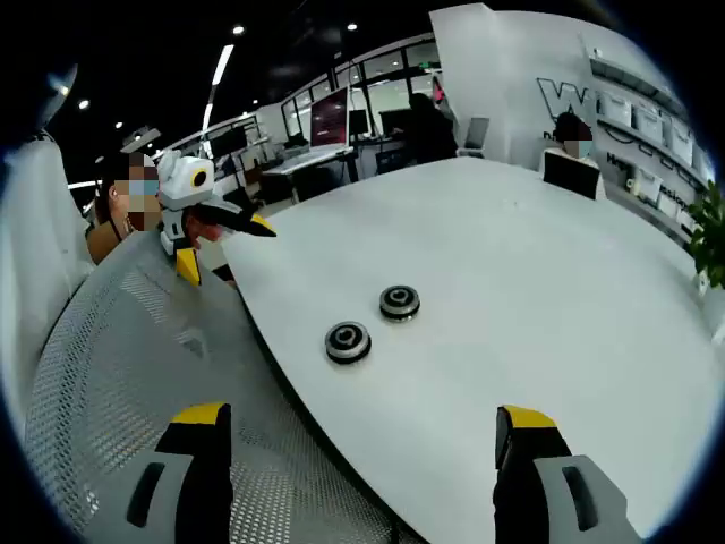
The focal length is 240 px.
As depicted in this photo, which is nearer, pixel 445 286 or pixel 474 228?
pixel 445 286

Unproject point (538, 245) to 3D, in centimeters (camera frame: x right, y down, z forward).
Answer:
(26.8, -6.9, 29.6)

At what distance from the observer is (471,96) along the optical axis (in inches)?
65.54

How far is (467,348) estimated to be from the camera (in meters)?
0.200

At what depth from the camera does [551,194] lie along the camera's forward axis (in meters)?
0.450

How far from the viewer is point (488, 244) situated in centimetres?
31.7

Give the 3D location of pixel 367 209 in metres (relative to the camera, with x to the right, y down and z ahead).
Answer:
(0.005, -0.169, 0.480)

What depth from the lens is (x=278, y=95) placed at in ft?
11.571

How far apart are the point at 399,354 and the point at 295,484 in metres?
0.142

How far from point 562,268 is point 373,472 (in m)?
0.333

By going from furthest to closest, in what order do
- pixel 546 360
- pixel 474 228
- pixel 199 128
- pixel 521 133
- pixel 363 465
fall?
pixel 199 128
pixel 521 133
pixel 474 228
pixel 546 360
pixel 363 465

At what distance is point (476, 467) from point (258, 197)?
3.905m

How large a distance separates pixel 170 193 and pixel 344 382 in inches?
11.65

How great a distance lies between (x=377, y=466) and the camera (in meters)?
0.137

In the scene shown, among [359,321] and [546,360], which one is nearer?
[546,360]

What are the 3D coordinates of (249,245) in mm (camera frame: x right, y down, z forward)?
(-245, -95, 463)

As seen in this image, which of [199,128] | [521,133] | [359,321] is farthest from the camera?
[199,128]

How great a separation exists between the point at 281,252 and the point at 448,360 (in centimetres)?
33.1

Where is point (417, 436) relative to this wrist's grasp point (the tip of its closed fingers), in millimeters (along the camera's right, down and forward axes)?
(34, 46, 24)

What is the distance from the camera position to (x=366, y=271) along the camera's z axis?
1.030ft

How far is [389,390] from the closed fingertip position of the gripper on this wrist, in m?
0.064

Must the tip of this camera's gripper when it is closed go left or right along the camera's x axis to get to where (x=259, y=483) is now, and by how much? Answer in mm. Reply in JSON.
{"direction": "left", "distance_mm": 69}

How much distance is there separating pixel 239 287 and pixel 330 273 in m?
0.154

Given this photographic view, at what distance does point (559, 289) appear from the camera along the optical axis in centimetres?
22.4

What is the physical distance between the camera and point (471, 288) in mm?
256

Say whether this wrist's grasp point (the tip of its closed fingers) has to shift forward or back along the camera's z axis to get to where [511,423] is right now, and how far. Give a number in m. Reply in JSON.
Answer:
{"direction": "back", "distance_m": 0.052}
